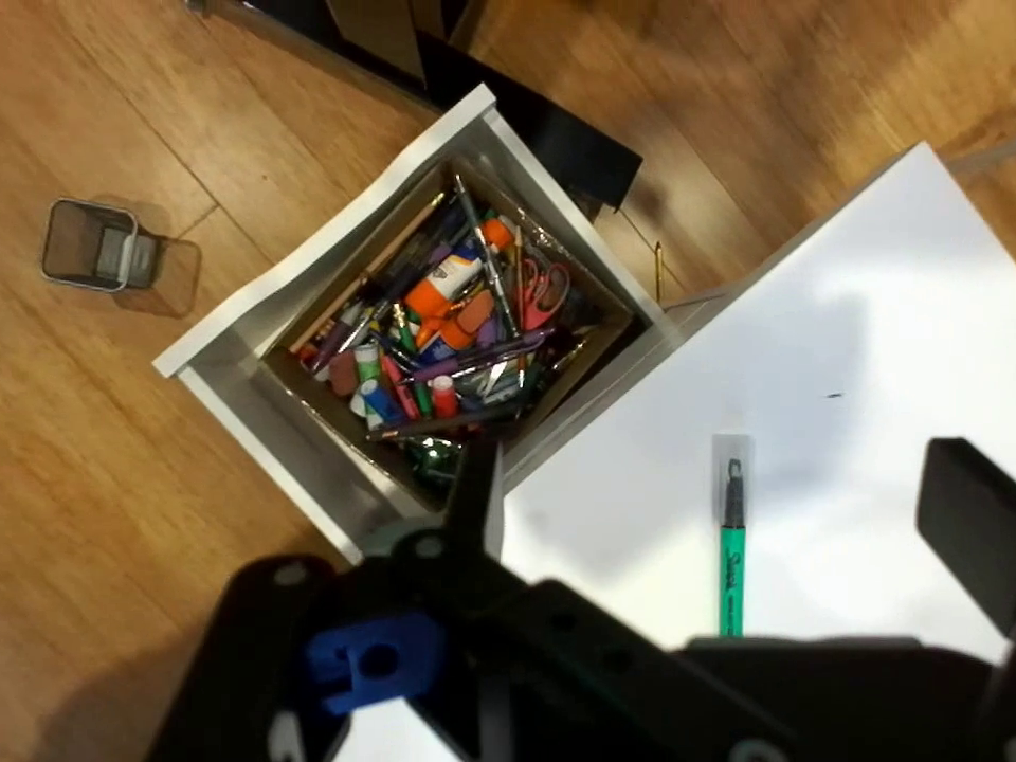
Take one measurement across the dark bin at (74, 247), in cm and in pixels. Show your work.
Actual size ≈ 10.4 cm
Opposite edges: (94, 289), (111, 206)
Size in pixels = √((111 − 94)² + (289 − 206)²) = 85 px
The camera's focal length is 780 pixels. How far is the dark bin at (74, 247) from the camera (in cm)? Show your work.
Distance = focal length × actual size / size in pixels = 780 × 10.4 / 85 = 95.4 cm
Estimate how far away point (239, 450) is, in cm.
103.7
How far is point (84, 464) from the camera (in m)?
1.018
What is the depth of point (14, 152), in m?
0.988
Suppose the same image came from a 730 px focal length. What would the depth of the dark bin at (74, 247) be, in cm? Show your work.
Distance = focal length × actual size / size in pixels = 730 × 10.4 / 85 = 89.3 cm
